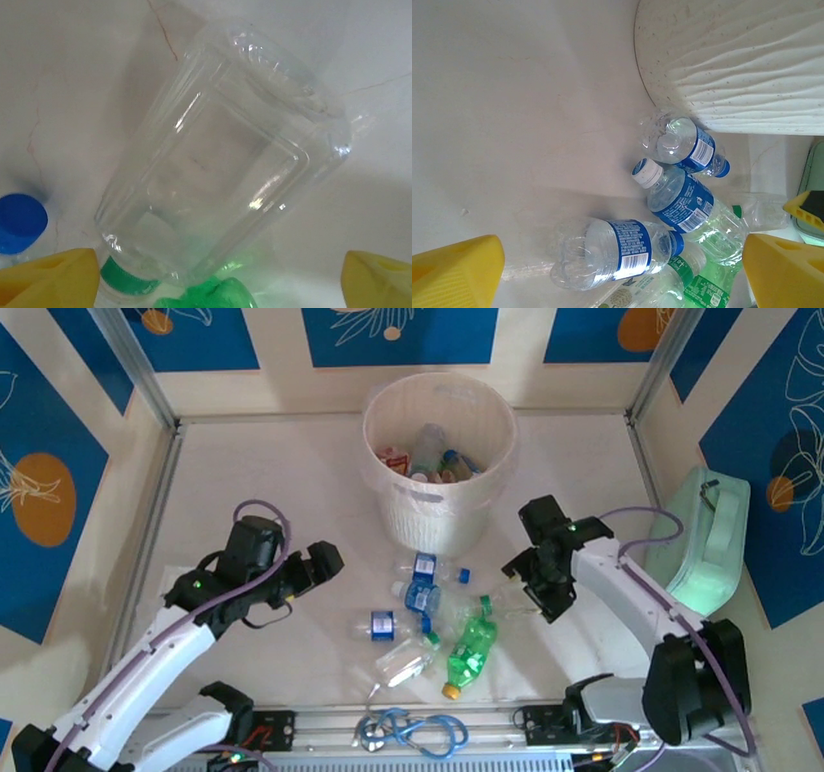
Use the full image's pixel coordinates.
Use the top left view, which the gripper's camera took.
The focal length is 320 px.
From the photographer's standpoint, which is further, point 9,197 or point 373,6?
point 9,197

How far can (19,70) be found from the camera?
0.16m

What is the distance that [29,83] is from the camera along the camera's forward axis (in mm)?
163

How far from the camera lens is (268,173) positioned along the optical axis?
16.0cm

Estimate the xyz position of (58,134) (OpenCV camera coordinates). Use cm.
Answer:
(-8.0, -1.1, 17.3)

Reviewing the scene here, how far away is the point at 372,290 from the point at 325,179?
3.32 inches

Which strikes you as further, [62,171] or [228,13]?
[62,171]

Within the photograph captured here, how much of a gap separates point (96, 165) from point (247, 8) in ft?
0.38

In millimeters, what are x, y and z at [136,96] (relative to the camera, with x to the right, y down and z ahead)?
(-34, -28, 155)

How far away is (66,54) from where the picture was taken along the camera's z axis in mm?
152

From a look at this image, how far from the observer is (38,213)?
180 mm

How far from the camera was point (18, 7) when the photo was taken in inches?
5.76

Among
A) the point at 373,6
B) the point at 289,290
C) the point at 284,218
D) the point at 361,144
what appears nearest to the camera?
the point at 373,6

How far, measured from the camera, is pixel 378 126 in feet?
0.46

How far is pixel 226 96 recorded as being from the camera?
147 mm

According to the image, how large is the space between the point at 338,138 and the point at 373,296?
3.31 inches

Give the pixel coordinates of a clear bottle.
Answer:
[218, 161]

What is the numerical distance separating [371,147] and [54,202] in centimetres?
18.1
